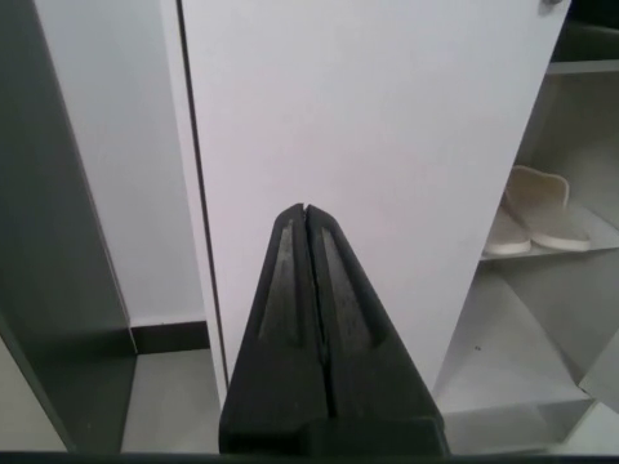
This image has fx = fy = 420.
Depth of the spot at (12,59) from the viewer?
37.1 cm
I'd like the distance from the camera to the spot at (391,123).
29.4 cm
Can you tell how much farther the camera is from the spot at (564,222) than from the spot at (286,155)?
21.2 cm
